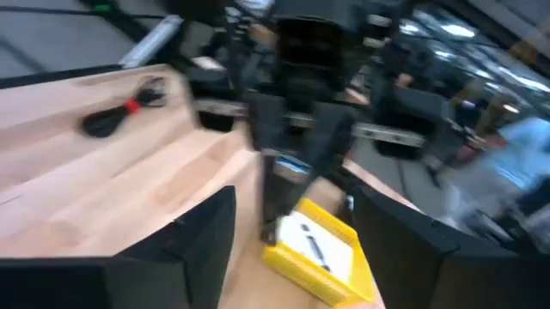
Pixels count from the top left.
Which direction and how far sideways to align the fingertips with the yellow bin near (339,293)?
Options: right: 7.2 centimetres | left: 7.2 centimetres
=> right: 7.2 centimetres
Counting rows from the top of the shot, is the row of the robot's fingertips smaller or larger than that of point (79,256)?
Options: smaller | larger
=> smaller
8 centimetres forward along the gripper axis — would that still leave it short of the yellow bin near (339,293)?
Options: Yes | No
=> Yes
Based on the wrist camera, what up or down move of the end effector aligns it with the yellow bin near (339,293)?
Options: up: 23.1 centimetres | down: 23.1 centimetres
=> down: 23.1 centimetres
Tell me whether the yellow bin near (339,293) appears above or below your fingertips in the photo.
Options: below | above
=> below
